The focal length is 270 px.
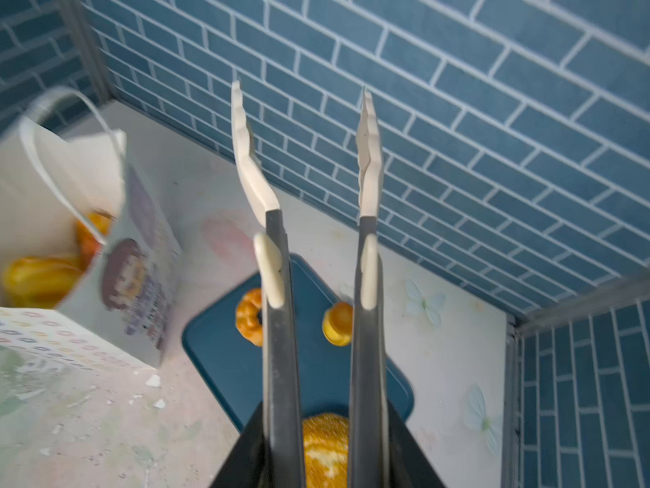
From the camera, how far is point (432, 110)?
17.81 inches

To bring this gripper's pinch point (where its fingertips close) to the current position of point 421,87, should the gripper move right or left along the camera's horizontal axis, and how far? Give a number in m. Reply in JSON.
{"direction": "right", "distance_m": 0.150}

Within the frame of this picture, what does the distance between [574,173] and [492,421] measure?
1.497 ft

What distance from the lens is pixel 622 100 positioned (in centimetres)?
35.8

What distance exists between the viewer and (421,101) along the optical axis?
44.8cm

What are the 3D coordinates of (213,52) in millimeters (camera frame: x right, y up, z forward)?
(-212, 337, 531)

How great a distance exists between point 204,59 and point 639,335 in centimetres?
92.8

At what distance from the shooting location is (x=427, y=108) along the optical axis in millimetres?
453

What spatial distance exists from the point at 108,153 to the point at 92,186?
3.17 inches

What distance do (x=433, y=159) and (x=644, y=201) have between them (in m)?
0.309

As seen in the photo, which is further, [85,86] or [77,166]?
[85,86]

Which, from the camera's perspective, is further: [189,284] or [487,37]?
[189,284]

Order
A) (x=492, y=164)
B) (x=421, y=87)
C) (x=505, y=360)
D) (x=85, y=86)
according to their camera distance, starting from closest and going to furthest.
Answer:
1. (x=421, y=87)
2. (x=492, y=164)
3. (x=505, y=360)
4. (x=85, y=86)

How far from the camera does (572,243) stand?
51.7 centimetres

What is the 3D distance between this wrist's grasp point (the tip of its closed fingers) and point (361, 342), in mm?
38

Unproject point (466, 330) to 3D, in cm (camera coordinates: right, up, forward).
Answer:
(32.8, -18.9, 63.8)

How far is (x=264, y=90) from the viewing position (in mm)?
545

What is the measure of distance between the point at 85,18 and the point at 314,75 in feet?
1.744

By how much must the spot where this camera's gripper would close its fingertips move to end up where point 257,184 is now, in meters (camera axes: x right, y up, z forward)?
(-0.023, 0.075, 0.013)

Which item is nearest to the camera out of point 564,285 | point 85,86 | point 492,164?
point 492,164

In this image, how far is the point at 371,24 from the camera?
1.324ft

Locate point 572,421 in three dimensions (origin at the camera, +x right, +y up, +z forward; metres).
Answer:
(0.463, -0.310, 0.506)

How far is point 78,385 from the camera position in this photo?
0.411 m

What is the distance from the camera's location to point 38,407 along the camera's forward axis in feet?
1.269

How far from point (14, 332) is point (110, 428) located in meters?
0.229

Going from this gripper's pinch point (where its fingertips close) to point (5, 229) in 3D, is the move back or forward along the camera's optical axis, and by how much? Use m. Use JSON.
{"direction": "forward", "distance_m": 0.205}

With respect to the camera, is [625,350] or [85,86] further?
[85,86]
